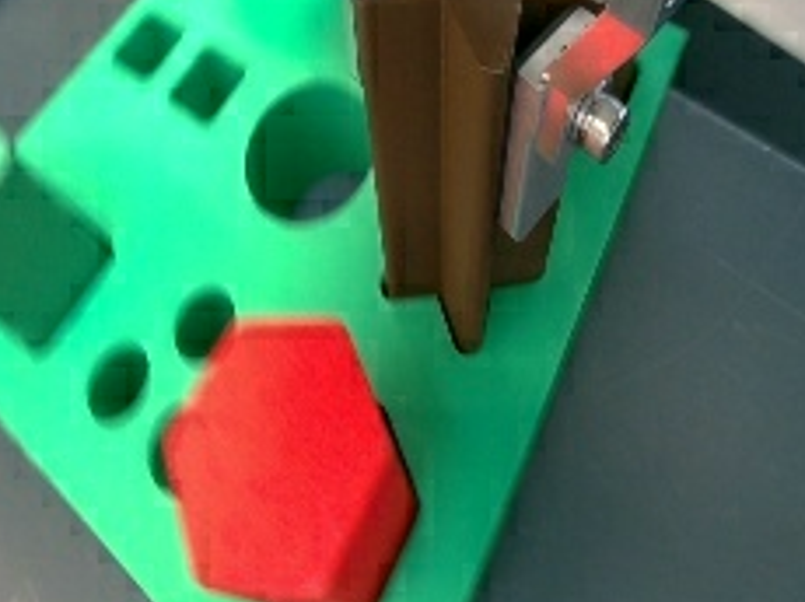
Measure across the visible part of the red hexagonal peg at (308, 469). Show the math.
Physical size ≈ 4.9 cm
Endpoints: (181, 502), (398, 446)
Size in the image = √((398 - 181)² + (502 - 446)²) = 224 px
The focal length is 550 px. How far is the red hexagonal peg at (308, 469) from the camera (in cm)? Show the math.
Distance from the camera = focal length · physical size / size in the image = 550 · 4.9 / 224 = 12.0 cm
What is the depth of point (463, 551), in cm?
15.9
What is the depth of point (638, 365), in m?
0.226
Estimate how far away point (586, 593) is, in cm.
19.6
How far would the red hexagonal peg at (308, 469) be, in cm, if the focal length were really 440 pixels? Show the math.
Distance from the camera = focal length · physical size / size in the image = 440 · 4.9 / 224 = 9.6 cm
